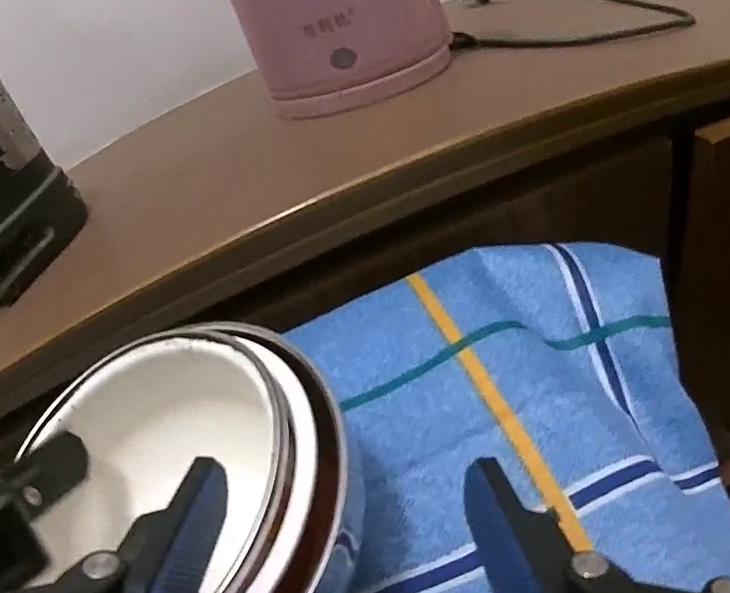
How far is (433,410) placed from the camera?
0.588ft

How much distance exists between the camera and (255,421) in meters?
0.138

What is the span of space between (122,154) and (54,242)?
0.640ft

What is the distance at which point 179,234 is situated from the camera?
25.6 cm

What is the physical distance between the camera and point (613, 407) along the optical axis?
168 mm

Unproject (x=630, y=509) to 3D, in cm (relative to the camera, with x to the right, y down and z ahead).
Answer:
(8.3, 6.4, 12.9)

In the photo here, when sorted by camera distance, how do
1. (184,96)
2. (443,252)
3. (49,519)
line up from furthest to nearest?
(184,96)
(443,252)
(49,519)

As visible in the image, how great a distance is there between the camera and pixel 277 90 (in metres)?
0.330

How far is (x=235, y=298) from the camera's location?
9.83 inches

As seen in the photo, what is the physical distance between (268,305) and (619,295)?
0.175m

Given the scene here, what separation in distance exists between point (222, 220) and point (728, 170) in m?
0.331

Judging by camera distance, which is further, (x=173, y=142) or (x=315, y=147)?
(x=173, y=142)

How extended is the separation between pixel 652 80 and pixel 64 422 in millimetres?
335

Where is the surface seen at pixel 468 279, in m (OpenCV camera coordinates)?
(0.048, -0.008, 0.229)

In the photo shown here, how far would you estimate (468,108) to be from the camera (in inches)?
10.28

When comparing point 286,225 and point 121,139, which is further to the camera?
point 121,139

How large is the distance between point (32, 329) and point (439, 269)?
22.9cm

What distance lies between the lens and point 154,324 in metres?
0.238

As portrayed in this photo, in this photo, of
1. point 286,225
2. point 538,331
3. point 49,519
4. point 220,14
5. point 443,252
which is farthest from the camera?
point 220,14

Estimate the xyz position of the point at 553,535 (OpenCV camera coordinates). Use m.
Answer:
(0.035, 0.043, 0.080)

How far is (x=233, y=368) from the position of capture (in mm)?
137

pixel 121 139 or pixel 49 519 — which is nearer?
pixel 49 519

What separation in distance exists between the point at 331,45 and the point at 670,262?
0.944 feet
